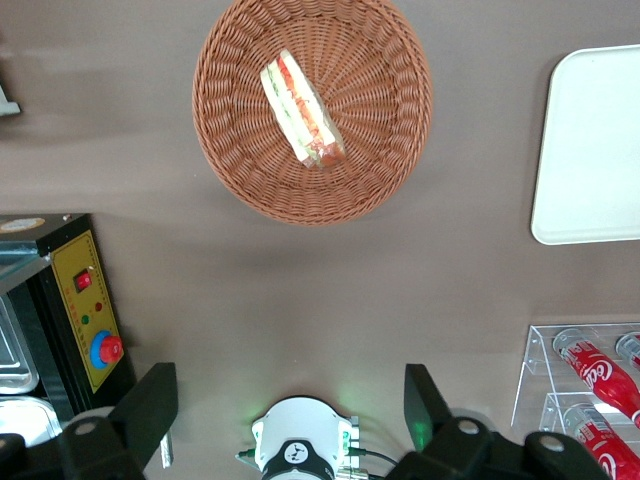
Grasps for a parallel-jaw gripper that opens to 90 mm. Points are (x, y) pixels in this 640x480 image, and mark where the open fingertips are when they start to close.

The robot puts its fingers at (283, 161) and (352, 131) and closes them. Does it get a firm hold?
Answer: Yes

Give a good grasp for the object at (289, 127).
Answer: [[276, 138], [334, 111]]

